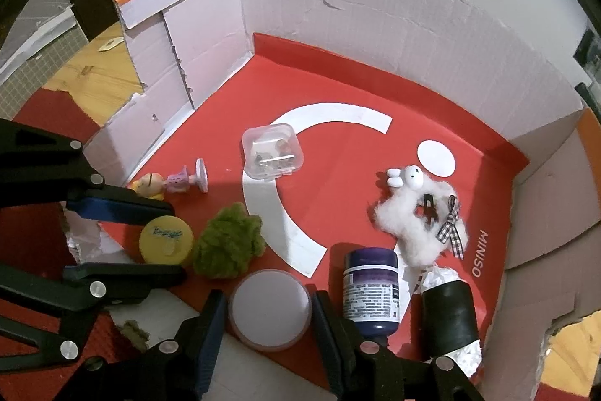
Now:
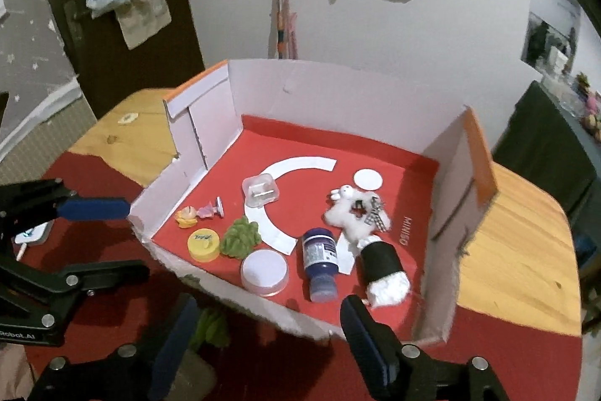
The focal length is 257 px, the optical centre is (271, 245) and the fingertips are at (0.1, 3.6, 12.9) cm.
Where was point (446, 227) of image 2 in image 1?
[533, 264]
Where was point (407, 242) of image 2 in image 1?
[480, 272]
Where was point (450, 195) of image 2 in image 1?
[546, 216]
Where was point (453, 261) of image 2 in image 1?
[542, 338]
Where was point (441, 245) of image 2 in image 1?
[521, 289]
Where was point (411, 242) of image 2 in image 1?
[484, 273]
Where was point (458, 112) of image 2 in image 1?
[574, 108]
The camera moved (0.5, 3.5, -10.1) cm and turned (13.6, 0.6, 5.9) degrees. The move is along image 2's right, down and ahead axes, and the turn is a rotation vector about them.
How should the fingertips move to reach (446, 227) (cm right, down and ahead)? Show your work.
Match in image 1: (533, 264)
Lens distortion: too large to triangulate
Estimated depth ~ 19.2 cm
Right of the camera ~ 15.7 cm
Down from the camera ~ -1.6 cm
From the fingertips = (right, down, depth) - fingertips = (15.7, -1.6, 19.2) - (0.1, 3.6, 12.9) = (15.6, -5.2, 6.3) cm
Between the fingers? no
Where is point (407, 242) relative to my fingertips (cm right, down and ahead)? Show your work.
Match in image 1: (480, 272)
Lens distortion: too large to triangulate
Estimated depth ~ 22.2 cm
Right of the camera ~ 13.0 cm
Down from the camera ~ -0.3 cm
From the fingertips = (right, down, depth) - fingertips = (13.0, -0.3, 22.2) - (0.1, 3.6, 12.9) = (12.9, -3.9, 9.3) cm
Between the fingers? no
